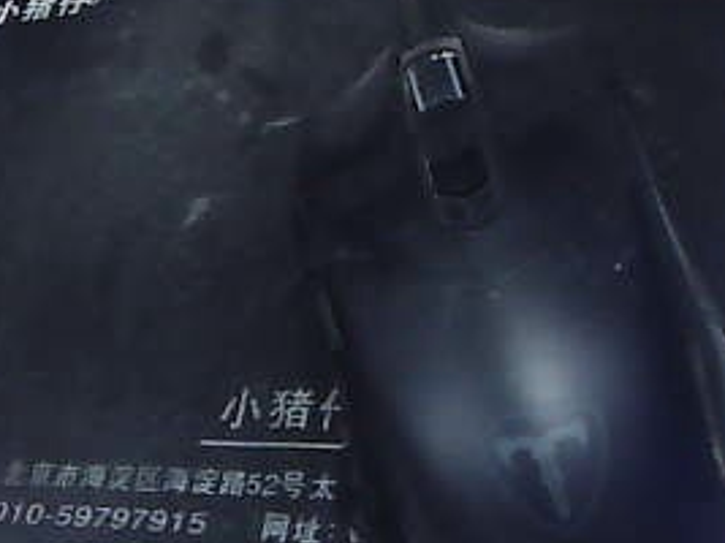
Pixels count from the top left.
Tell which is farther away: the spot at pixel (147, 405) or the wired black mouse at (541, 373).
spot at pixel (147, 405)
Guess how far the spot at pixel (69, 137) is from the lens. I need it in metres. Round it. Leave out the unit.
0.28
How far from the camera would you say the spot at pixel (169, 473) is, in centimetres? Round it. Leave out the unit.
22
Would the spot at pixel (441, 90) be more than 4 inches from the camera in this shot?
yep
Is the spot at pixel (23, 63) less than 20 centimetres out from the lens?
nope
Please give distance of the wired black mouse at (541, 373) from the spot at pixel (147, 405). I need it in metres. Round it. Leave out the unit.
0.09
